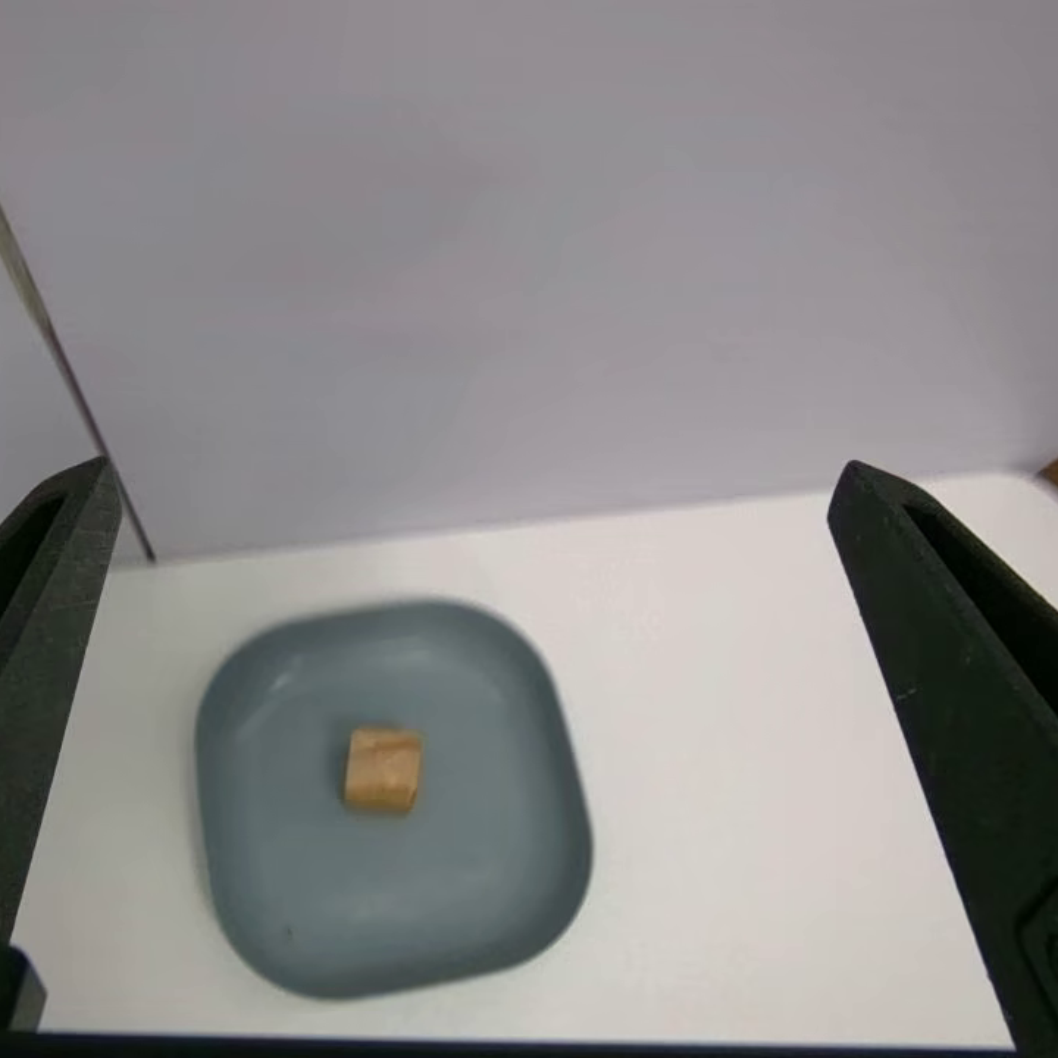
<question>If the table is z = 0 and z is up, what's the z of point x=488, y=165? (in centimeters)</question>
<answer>21 cm.</answer>
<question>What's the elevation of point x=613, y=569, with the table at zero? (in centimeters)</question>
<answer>0 cm.</answer>
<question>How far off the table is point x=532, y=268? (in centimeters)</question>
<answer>17 cm.</answer>
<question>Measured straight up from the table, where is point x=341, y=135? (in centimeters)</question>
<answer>22 cm.</answer>
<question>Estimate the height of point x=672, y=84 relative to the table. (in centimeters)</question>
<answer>23 cm.</answer>
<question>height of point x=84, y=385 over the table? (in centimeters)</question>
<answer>14 cm.</answer>
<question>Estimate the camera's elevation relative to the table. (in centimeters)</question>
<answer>37 cm.</answer>
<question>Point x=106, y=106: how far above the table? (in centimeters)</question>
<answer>24 cm.</answer>
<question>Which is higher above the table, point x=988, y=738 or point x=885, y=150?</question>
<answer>Point x=988, y=738.</answer>
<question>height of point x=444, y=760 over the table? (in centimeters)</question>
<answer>0 cm.</answer>
